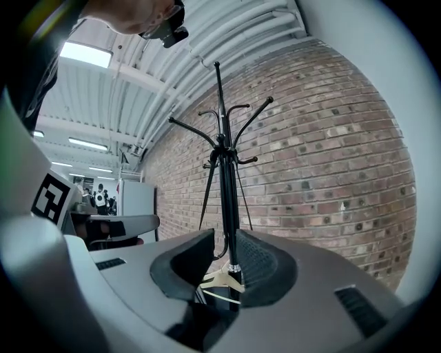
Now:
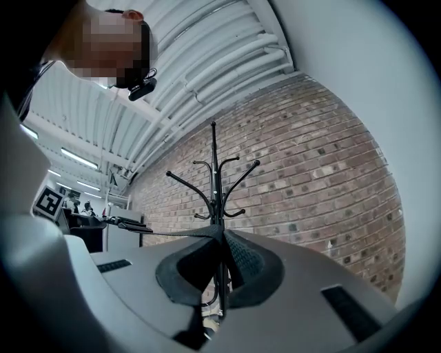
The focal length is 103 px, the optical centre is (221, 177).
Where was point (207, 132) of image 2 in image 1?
[216, 96]
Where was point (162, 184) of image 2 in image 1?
[172, 154]
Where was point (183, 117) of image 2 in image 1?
[190, 84]
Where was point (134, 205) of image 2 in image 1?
[146, 180]
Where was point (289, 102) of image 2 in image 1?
[302, 64]
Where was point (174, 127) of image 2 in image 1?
[180, 97]
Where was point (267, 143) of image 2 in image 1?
[279, 102]
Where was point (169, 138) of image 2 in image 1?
[176, 108]
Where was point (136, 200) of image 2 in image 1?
[149, 175]
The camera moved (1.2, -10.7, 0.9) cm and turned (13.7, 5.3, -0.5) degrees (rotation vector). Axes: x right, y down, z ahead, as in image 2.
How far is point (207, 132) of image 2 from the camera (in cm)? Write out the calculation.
In image 1: (216, 96)
Lens distortion: too large to triangulate
Depth by eye: about 113.1 cm
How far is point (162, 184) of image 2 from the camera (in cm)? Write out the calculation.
In image 1: (172, 154)
Lens distortion: too large to triangulate
Depth by eye: about 134.9 cm
